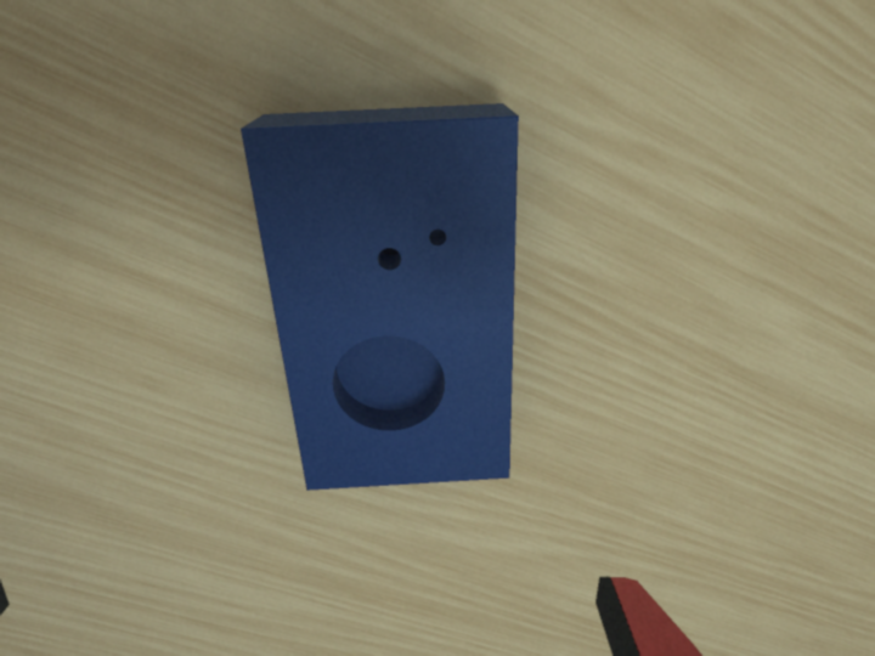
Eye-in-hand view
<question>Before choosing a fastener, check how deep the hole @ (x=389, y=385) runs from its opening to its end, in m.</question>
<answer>0.013</answer>
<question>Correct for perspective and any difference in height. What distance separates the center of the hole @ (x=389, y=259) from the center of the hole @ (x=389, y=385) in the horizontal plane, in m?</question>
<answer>0.046</answer>
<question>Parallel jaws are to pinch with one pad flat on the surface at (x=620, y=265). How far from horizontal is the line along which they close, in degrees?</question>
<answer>90</answer>
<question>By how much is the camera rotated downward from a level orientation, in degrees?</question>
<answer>63</answer>
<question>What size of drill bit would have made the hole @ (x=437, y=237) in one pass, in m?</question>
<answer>0.005</answer>
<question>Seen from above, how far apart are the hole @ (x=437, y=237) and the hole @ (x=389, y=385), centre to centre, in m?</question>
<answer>0.056</answer>
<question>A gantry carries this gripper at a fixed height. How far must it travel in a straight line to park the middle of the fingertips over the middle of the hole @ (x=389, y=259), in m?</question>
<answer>0.030</answer>
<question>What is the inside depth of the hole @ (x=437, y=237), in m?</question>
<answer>0.007</answer>
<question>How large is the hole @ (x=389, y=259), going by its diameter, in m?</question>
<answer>0.007</answer>
